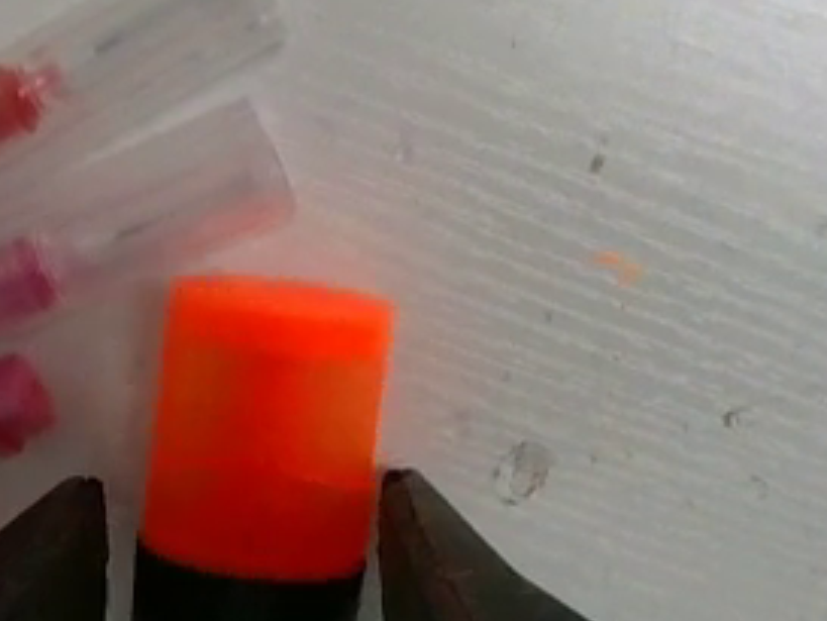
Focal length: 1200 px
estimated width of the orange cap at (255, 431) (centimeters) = 2.7
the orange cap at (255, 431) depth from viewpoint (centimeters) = 13.4
